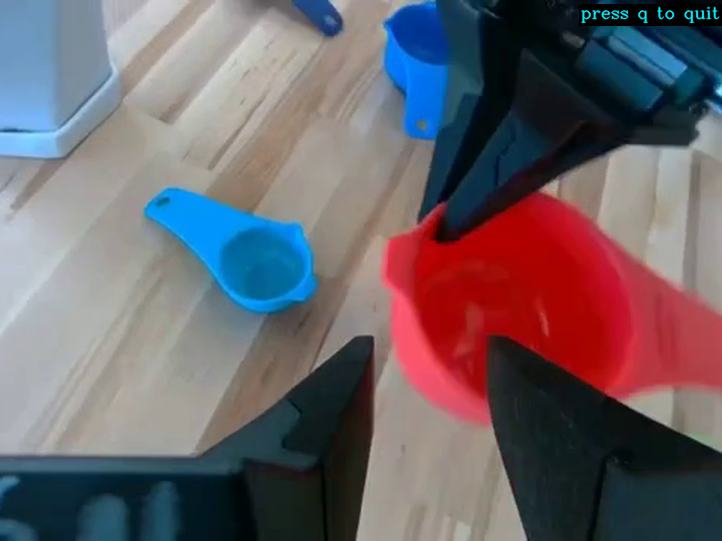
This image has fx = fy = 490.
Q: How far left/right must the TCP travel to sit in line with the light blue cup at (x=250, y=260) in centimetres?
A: left 10.8
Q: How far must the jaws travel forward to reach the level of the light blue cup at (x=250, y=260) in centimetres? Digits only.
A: 22.2
